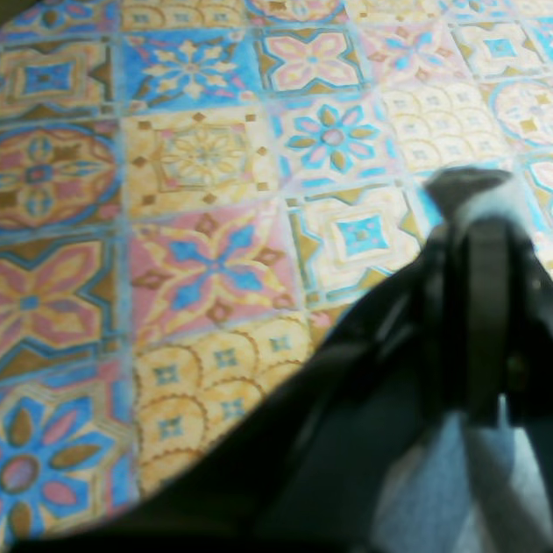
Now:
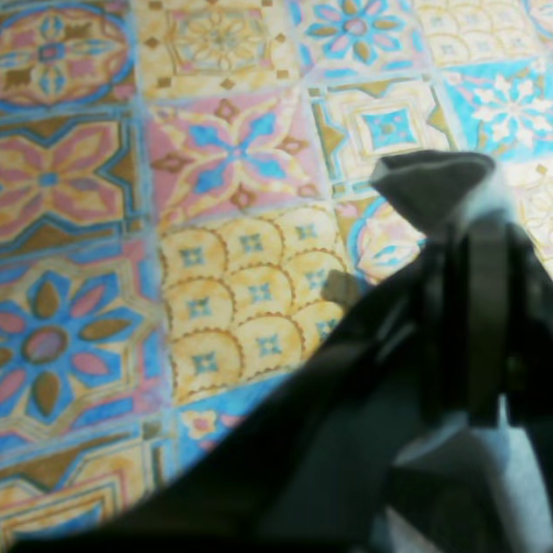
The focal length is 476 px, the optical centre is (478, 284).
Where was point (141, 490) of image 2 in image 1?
out of view
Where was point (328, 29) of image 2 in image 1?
[307, 140]
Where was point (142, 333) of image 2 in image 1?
[111, 458]
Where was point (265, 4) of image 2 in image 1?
[249, 119]
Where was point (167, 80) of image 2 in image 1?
[152, 197]
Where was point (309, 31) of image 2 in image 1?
[289, 143]
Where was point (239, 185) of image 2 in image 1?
[216, 299]
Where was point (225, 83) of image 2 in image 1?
[207, 198]
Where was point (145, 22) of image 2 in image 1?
[133, 142]
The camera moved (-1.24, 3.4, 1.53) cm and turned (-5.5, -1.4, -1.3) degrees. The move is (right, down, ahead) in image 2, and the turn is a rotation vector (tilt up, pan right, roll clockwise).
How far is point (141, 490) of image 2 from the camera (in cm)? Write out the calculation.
In image 1: out of view, so can't triangulate
Depth by eye ~ 19.8 cm
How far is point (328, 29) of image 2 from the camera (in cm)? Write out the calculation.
In image 1: (307, 140)
Lens distortion: small
Corrected for the turn = (307, 140) rotated by (5.5, 1.4, 1.3) degrees = (318, 86)
Parallax in y = 86 - 29 = 57 px
Pixels from centre = 86 - 284 = -198 px
Depth = (focal length * move down - pixels from centre * move ahead) / parallax = (476 * 3.4 - (-198) * 1.53) / 57 = (1618.4 - (-302.94)) / 57 = 1921.34 / 57 = 33.7 cm
